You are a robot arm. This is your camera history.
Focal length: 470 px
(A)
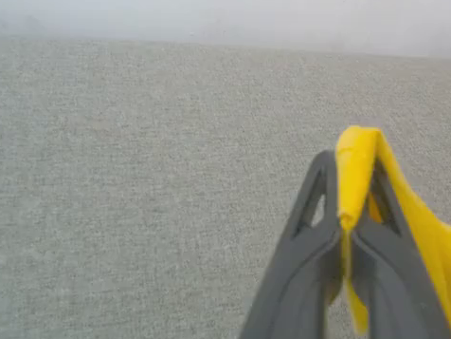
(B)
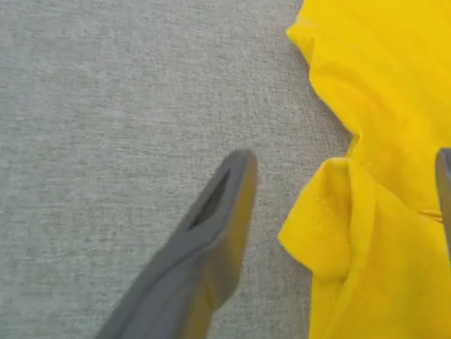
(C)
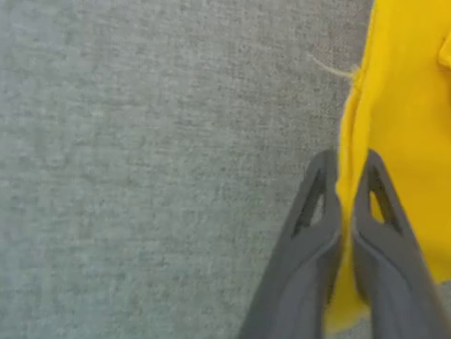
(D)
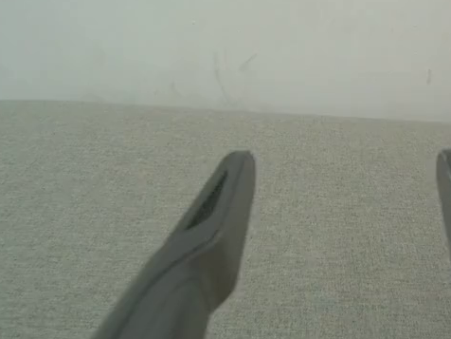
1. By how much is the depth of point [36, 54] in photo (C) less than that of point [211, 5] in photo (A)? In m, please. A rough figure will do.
0.39 metres
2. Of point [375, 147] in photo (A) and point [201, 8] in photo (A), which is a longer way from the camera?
point [201, 8] in photo (A)
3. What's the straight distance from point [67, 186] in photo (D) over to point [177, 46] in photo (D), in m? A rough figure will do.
0.28 metres
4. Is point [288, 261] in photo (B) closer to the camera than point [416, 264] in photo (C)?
nope
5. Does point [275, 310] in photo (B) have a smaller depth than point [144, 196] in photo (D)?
yep
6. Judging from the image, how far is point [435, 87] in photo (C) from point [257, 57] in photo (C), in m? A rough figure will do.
0.05 metres
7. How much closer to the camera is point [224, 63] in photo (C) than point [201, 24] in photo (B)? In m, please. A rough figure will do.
0.10 metres
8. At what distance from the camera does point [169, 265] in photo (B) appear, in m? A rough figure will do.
0.08 metres
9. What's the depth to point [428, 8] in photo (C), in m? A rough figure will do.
0.13 metres
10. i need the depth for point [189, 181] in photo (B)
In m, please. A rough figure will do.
0.17 metres
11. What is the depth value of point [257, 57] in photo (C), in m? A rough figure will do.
0.13 metres
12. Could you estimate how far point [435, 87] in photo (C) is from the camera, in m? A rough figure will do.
0.13 metres
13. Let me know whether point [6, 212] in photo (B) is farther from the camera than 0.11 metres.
yep
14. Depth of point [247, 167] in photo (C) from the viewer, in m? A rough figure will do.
0.13 metres
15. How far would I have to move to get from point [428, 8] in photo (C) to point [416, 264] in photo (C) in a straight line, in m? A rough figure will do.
0.09 metres
